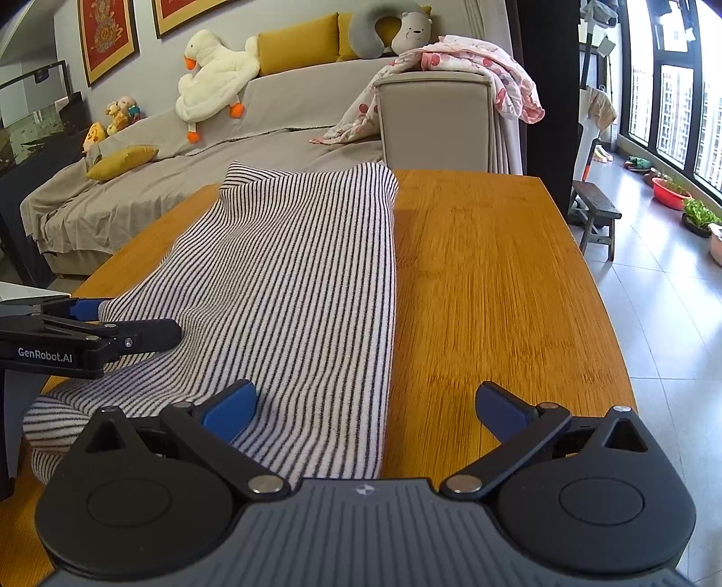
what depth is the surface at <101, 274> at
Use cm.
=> 31.1 centimetres.
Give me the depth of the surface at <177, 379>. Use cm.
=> 14.9 centimetres.
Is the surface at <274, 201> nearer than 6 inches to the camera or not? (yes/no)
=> No.
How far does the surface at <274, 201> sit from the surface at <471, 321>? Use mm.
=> 175 millimetres.
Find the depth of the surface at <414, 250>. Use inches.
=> 10.1 inches.
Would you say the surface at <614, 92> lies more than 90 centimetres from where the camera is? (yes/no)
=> Yes.
